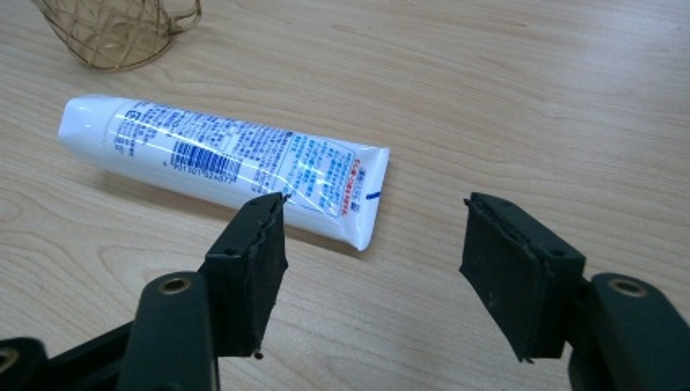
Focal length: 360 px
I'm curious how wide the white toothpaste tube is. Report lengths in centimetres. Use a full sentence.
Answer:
The physical width of the white toothpaste tube comes out to 4.1 cm.
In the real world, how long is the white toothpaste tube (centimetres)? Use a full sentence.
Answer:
Taking its longest dimension, the white toothpaste tube measures about 15.3 cm.
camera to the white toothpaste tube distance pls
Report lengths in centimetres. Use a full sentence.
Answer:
From the viewpoint of this photo, the white toothpaste tube is 15.8 cm away.
